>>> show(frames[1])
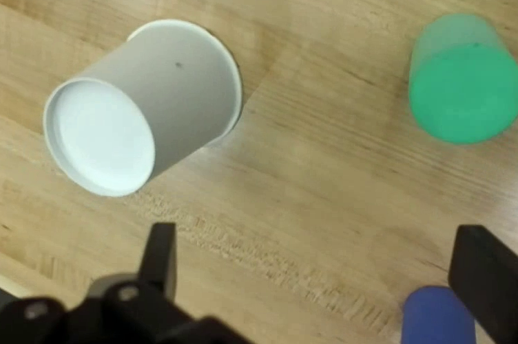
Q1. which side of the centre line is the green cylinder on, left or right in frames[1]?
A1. right

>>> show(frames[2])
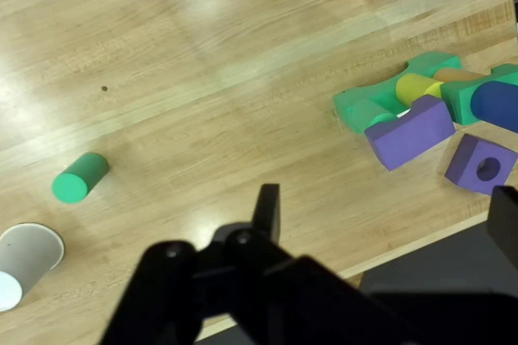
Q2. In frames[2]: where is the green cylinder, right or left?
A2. left

